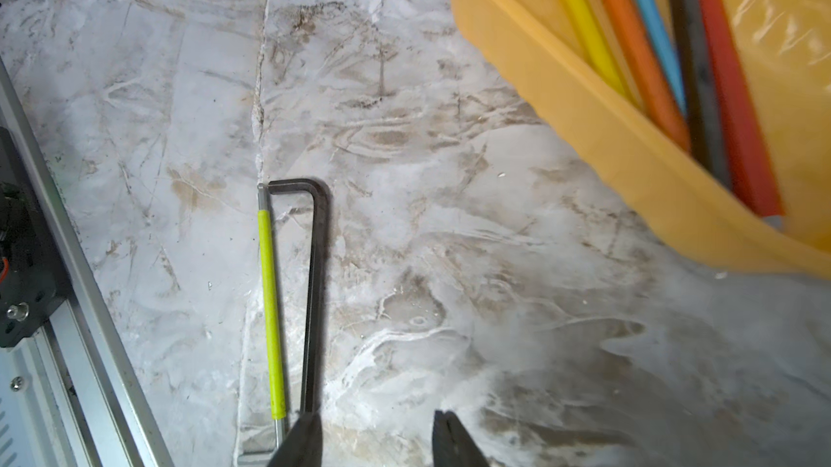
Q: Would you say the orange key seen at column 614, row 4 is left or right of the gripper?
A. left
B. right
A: B.
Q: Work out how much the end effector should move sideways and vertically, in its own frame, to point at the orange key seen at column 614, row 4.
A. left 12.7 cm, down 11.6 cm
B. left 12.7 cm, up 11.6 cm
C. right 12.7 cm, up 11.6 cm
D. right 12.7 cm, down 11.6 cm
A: C.
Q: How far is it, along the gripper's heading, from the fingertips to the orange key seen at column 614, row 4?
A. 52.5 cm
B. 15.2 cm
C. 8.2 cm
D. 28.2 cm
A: B.
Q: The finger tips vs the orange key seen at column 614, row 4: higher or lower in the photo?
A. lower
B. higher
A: A.
